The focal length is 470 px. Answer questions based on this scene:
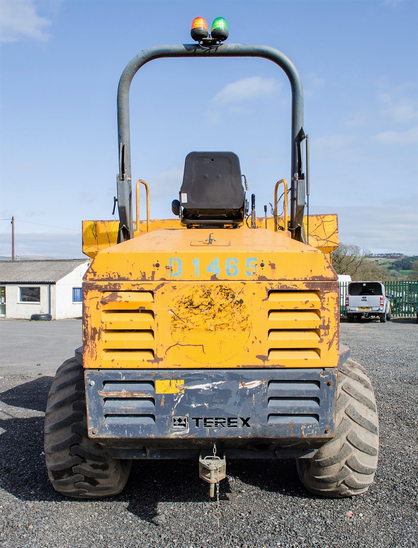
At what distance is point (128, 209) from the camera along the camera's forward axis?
393 centimetres

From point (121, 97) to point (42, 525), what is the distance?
3454 millimetres

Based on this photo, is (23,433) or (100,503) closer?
(100,503)

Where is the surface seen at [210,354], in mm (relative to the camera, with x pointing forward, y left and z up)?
(2969, -12, -511)

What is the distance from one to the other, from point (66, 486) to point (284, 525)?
1649 millimetres

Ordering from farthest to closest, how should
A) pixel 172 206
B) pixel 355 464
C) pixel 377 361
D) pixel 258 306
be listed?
pixel 377 361 > pixel 172 206 > pixel 355 464 > pixel 258 306

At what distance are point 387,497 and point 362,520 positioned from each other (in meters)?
0.48

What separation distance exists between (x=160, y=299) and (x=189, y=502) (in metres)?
1.82

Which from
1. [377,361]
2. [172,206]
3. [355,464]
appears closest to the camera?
[355,464]

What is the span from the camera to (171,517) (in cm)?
348

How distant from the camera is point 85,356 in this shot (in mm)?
2965

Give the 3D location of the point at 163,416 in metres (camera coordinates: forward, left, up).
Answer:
(3.00, 0.29, -0.91)

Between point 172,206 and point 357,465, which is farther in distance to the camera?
point 172,206

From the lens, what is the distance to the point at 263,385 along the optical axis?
2982 mm

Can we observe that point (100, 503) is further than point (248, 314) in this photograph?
Yes

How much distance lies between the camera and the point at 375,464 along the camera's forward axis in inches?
141

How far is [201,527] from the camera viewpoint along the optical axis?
131 inches

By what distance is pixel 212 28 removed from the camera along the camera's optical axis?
4.01 m

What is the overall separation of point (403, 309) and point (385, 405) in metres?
21.0

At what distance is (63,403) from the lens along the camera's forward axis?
367 cm

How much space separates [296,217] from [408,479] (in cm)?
249

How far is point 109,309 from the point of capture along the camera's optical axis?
296cm

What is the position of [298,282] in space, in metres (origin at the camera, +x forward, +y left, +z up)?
(2.95, -0.56, -0.06)
